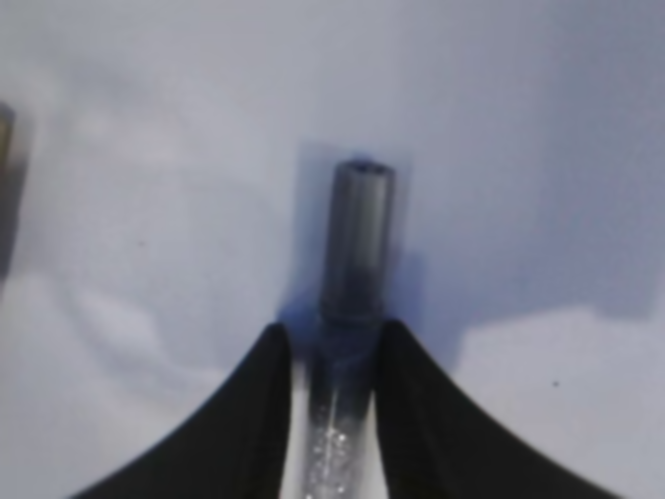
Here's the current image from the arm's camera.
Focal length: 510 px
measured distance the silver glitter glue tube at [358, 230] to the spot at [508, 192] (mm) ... 32
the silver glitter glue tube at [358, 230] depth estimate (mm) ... 101
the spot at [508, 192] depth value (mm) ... 104
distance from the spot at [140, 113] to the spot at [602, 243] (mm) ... 99
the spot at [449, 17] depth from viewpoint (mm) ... 94
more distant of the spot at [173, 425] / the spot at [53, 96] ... spot at [173, 425]
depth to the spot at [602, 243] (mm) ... 106
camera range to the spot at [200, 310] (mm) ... 122
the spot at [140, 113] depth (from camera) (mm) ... 107
